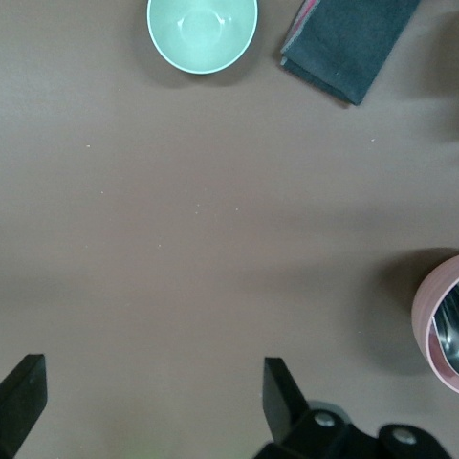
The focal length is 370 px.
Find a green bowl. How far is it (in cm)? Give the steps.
Pixel: (202, 35)
Endpoints: (151, 36), (252, 36)
Size in the image = 252 - 151 = 101 px
True size ≈ 11.3 cm
Depth = focal length · true size / size in the image = 370 · 11.3 / 101 = 41.4 cm
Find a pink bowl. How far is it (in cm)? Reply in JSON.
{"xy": [438, 284], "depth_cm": 44.5}
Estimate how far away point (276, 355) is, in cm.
55.3
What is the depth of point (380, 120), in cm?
46.9
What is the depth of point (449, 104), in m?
0.462
